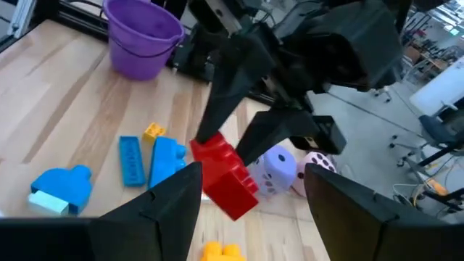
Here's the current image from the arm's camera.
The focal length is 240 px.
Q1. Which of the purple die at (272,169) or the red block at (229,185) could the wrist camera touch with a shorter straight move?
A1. The red block.

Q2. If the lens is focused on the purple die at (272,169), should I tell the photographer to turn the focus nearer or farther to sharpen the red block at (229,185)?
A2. Nearer.

